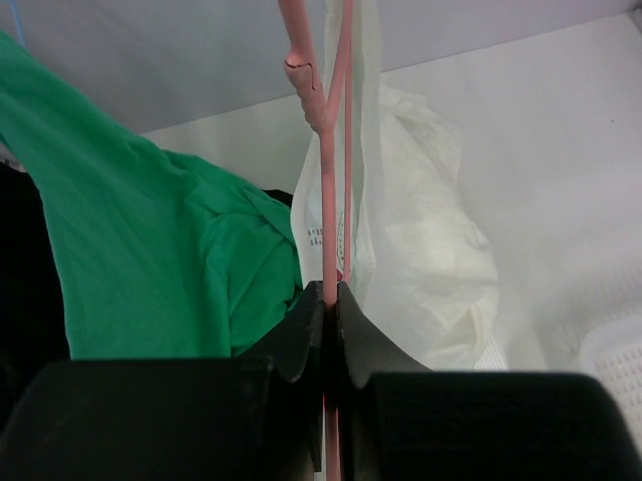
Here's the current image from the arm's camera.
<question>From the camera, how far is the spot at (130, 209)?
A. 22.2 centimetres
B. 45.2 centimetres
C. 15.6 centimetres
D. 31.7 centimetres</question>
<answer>D.</answer>
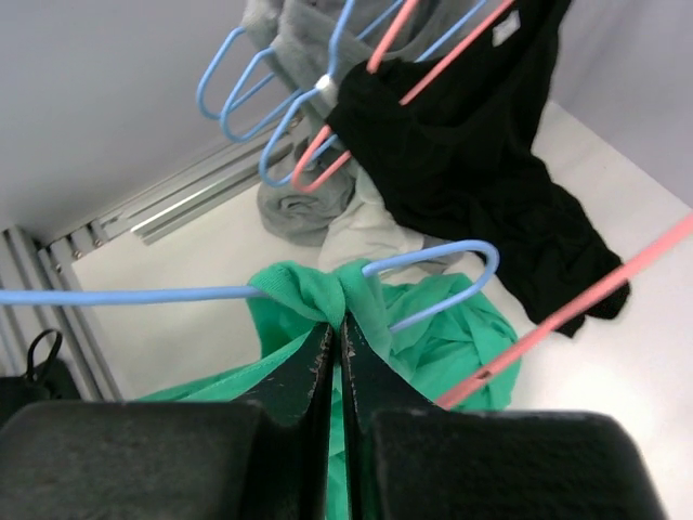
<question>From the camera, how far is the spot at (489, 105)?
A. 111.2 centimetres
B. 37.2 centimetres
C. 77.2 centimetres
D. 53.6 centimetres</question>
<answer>B.</answer>
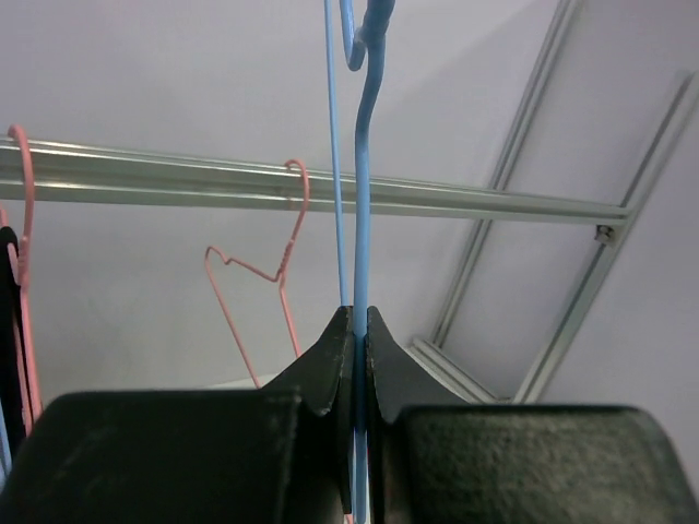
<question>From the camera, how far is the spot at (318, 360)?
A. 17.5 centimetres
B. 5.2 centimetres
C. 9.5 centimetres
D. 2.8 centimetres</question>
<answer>C.</answer>
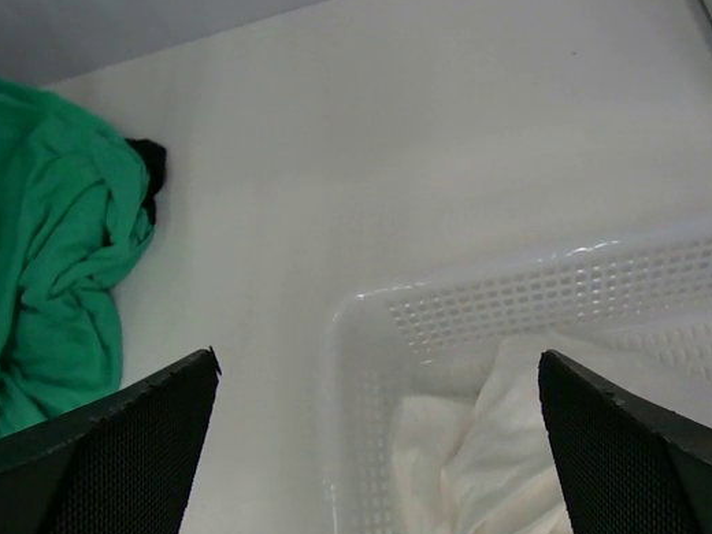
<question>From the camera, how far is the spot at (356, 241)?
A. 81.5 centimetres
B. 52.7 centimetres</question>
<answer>B.</answer>
